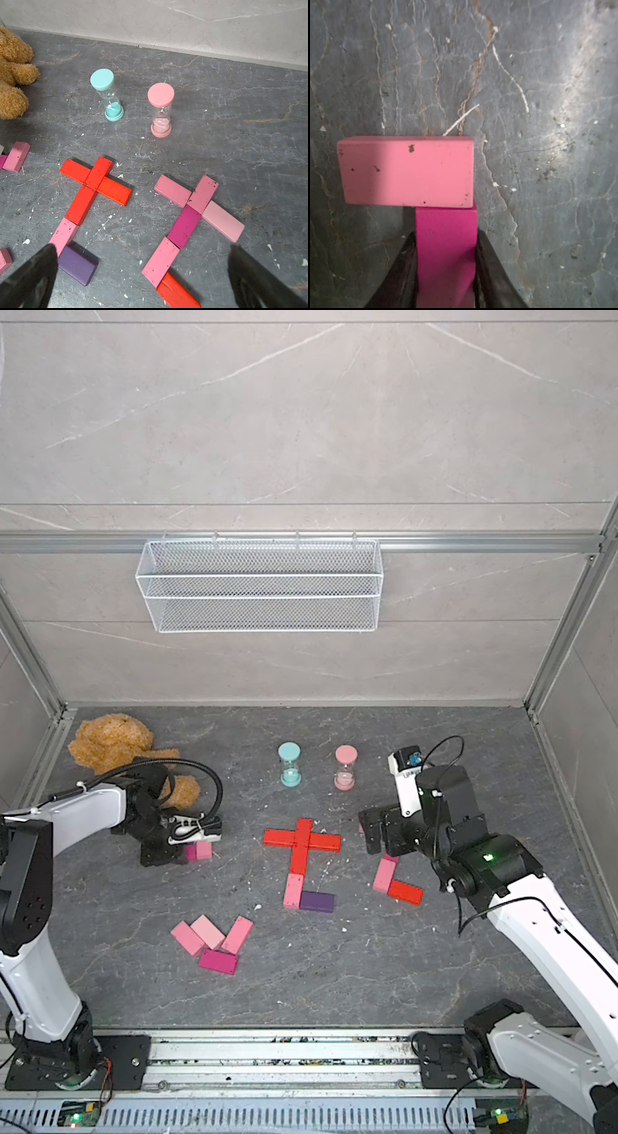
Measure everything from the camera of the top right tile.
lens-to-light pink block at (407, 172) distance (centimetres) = 7.1
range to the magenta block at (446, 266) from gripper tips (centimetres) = 2.1
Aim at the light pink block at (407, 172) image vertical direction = up
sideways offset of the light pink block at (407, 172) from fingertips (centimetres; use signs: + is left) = 1.7
